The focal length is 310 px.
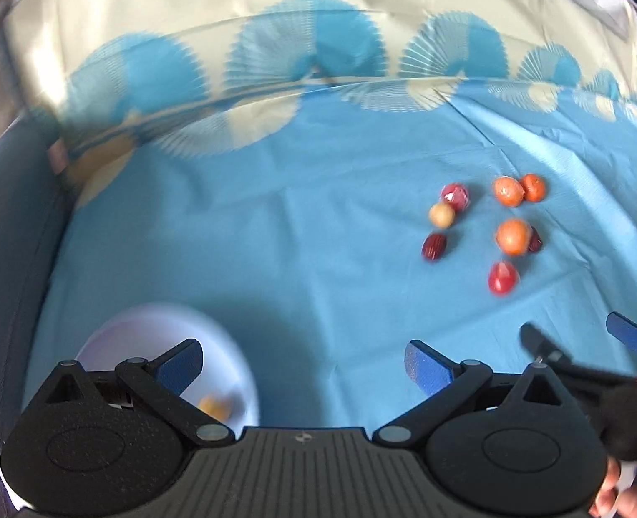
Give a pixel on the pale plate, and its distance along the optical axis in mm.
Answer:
[147,326], 244 mm

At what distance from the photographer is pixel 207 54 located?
1.233ft

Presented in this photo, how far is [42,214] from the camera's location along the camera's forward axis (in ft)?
1.06

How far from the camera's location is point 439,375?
0.10 m

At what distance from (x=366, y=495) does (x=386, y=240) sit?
0.905 feet

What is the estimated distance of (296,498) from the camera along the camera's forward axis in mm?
41

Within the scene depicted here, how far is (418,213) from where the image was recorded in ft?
1.05

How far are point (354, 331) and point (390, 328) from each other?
0.101 feet

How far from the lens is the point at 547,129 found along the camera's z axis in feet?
1.31

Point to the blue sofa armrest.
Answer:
(6,238)

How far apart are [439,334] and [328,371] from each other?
0.10 meters

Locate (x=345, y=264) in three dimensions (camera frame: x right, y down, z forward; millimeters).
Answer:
(26, 5, 293)

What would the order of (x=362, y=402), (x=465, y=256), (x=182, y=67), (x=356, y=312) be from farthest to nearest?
(x=182, y=67), (x=465, y=256), (x=356, y=312), (x=362, y=402)

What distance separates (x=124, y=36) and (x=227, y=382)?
499 millimetres

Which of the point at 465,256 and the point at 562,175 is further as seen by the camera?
the point at 562,175

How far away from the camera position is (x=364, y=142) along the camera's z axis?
39.5cm

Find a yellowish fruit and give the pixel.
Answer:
(217,405)

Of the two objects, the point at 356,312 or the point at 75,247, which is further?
the point at 75,247

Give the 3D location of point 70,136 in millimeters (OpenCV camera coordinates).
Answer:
(-422, -216, 375)

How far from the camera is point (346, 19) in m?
0.38
